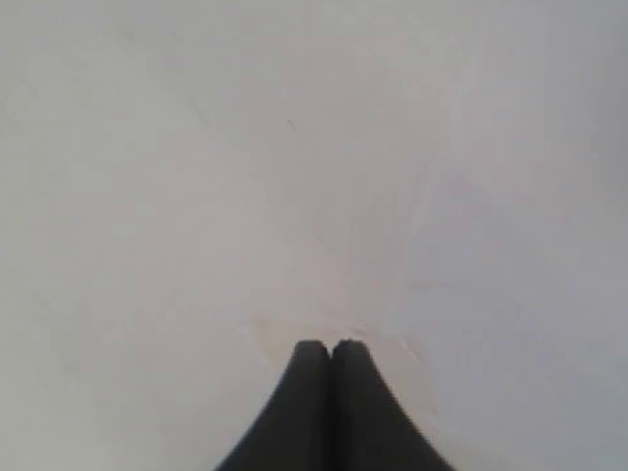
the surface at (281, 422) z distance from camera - 8.8 cm
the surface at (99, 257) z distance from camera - 19.5 cm
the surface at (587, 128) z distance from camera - 19.7 cm
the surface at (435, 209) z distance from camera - 18.7 cm
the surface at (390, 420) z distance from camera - 8.9 cm
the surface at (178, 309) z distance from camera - 18.6 cm
